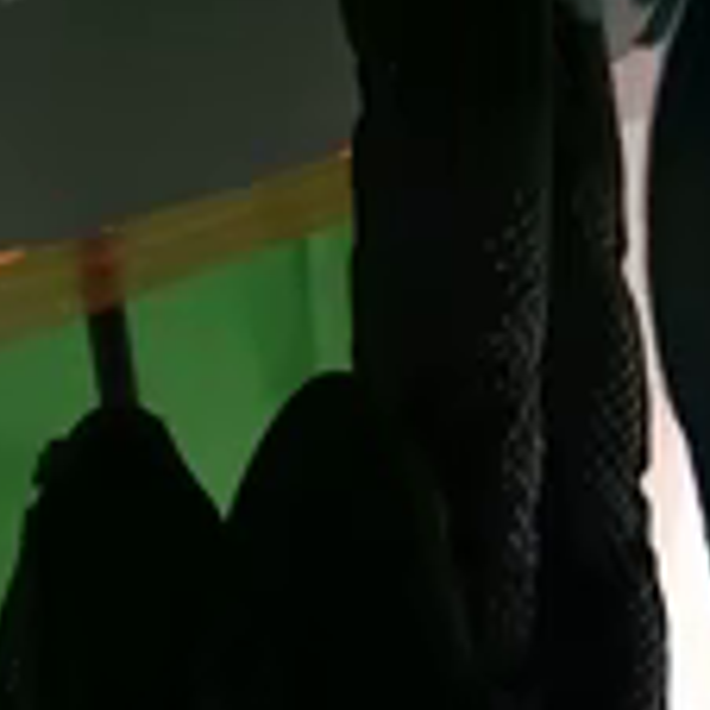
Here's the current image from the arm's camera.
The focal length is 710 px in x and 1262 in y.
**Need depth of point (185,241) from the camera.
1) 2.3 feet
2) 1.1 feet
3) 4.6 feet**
2

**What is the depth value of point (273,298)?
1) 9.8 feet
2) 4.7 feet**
2

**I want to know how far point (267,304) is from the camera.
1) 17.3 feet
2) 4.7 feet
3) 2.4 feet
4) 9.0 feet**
2

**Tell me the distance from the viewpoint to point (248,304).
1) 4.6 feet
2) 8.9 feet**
1

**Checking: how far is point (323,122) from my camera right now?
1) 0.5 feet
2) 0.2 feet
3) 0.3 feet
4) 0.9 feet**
4

